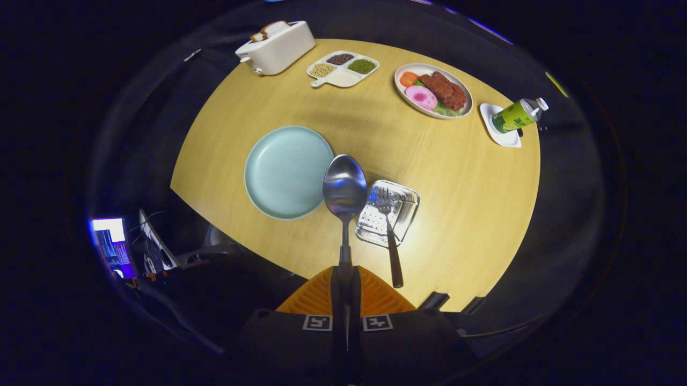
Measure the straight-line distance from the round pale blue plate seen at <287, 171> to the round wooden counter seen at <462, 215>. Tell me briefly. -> Around 38.0 cm, point to point.
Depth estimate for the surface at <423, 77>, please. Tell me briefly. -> 29.4 cm.
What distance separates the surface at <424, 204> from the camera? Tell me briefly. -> Approximately 32.3 cm.
